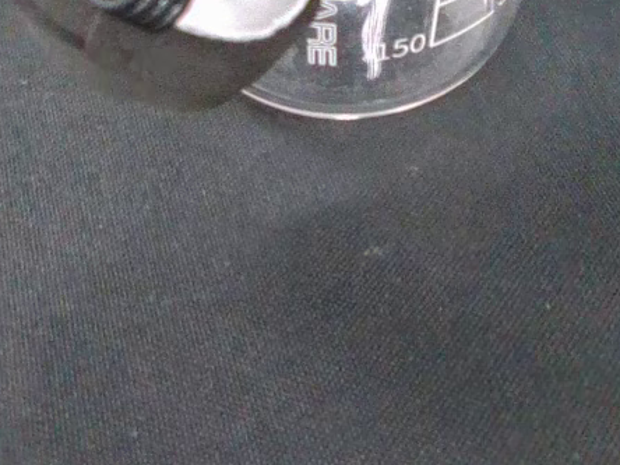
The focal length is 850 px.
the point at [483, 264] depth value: 5.3 inches.
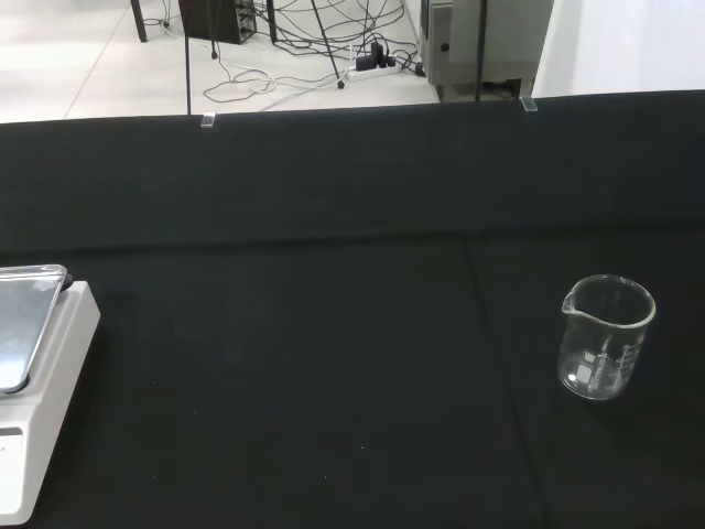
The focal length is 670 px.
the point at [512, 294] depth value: 28.6 inches.
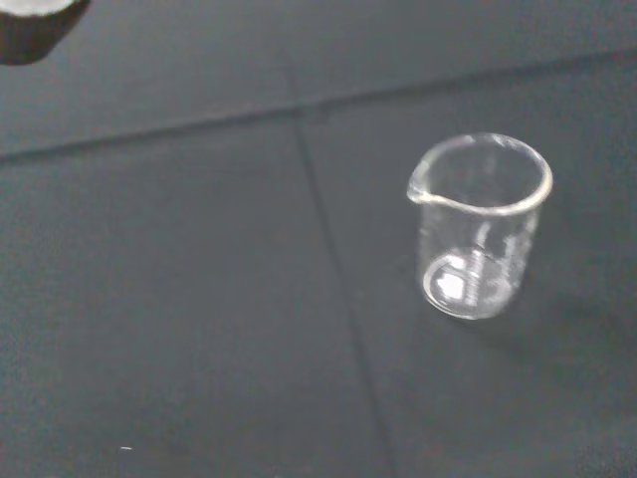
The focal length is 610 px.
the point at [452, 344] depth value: 14.7 inches.
